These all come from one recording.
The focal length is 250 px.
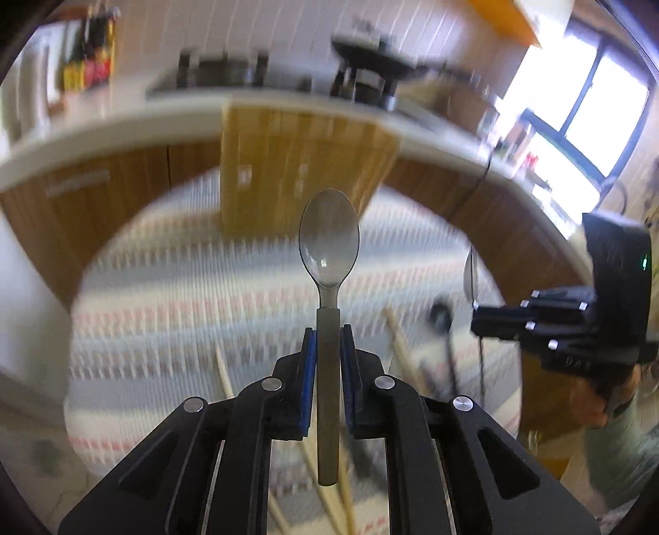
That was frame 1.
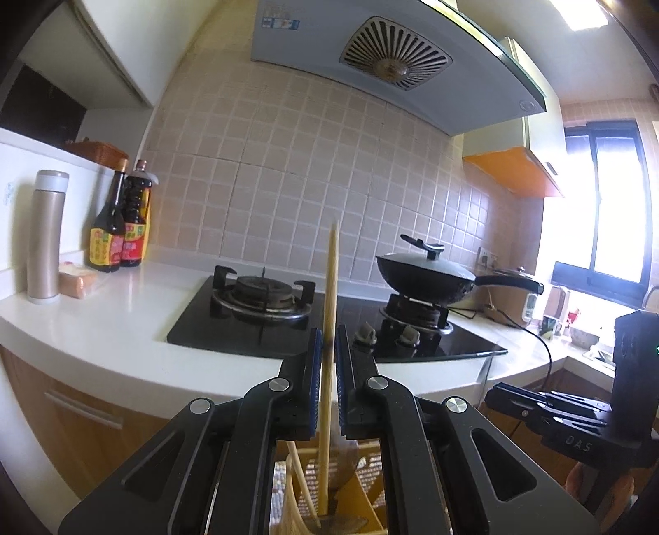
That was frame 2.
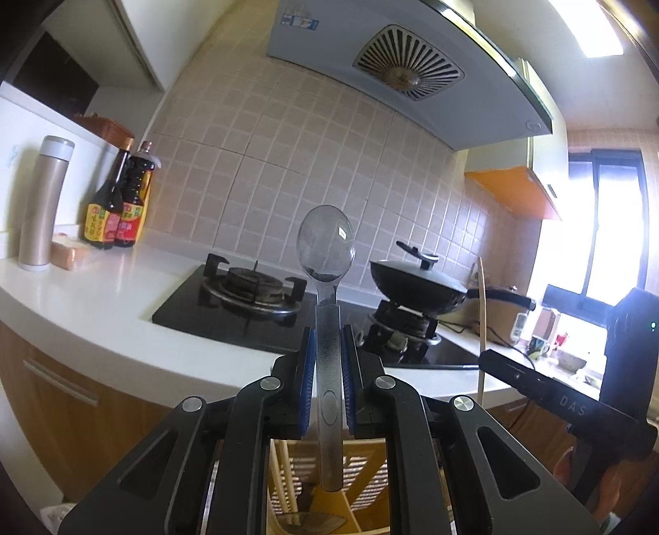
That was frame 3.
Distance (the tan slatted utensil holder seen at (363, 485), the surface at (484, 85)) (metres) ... 0.943
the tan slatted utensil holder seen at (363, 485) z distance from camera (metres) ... 0.159
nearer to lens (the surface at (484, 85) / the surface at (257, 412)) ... surface at (257, 412)
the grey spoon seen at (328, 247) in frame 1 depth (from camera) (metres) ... 0.127
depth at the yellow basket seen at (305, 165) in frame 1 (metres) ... 0.224
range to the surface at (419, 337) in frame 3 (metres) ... 0.596
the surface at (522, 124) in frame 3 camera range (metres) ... 0.547
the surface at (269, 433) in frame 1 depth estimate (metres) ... 0.064
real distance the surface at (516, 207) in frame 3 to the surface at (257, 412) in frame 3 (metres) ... 1.489
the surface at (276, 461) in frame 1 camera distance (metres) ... 0.162
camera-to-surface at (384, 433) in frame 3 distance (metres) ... 0.068
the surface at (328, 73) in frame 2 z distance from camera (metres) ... 0.704
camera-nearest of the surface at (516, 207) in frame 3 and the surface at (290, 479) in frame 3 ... surface at (290, 479) in frame 3
